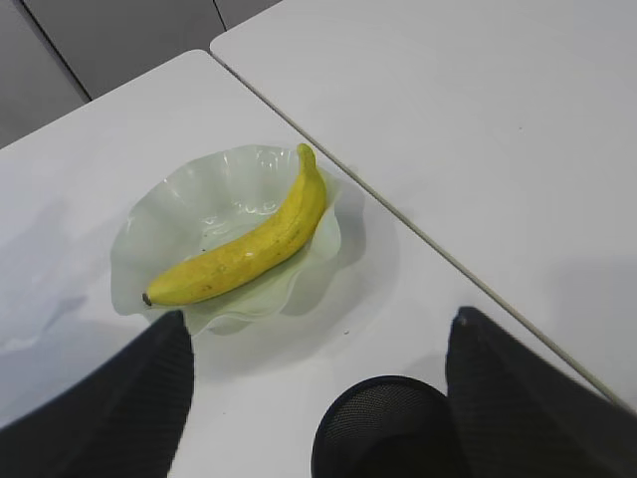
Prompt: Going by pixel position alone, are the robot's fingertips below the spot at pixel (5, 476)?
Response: no

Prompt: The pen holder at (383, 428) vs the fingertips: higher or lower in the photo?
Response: lower

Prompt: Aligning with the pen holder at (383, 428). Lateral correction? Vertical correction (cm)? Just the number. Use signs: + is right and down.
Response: (+4.6, +18.2)

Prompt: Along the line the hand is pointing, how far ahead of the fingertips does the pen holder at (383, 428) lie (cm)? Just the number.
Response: 13.4

